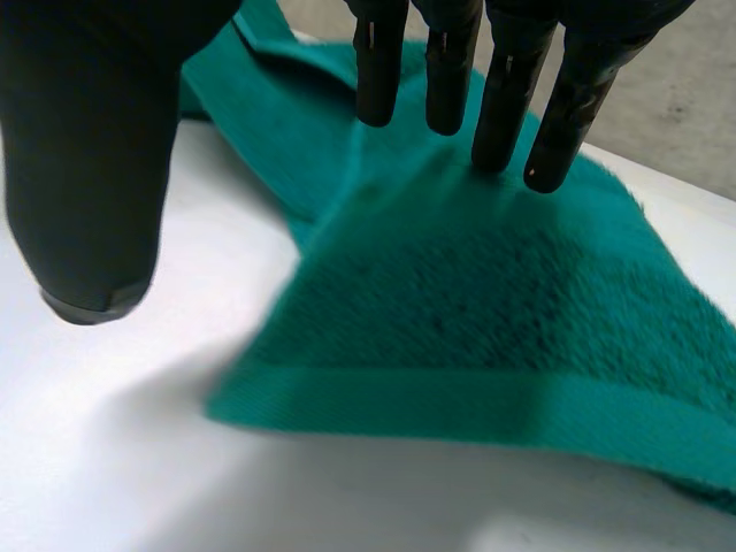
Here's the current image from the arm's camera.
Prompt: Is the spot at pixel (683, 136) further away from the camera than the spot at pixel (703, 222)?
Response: yes

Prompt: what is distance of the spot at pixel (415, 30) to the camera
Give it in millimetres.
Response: 737 mm

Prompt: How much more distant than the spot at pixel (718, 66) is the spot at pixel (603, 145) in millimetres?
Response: 96 mm

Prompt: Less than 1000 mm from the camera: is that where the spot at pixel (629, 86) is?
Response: yes

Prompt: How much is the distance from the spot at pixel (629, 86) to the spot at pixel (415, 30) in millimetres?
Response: 337 mm

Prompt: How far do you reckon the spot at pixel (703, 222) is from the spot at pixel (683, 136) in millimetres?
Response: 205 mm

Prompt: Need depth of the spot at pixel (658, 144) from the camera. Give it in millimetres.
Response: 605 mm

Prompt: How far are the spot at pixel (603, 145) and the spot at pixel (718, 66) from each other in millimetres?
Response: 148 mm

